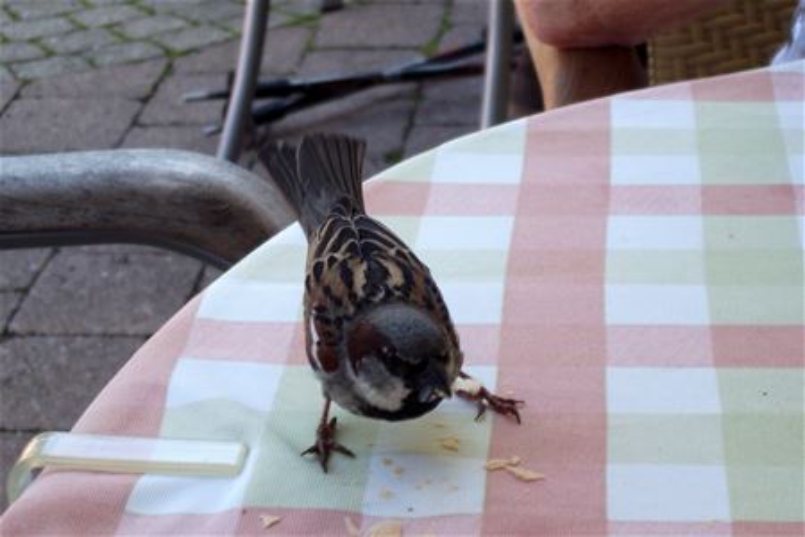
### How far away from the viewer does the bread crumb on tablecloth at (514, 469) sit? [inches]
26.3

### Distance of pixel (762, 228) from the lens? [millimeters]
775

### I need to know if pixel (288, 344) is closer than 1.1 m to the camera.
yep

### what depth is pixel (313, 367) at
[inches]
28.0

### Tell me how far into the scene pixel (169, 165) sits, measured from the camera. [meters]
0.838

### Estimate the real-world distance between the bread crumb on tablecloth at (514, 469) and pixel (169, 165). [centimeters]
24.5

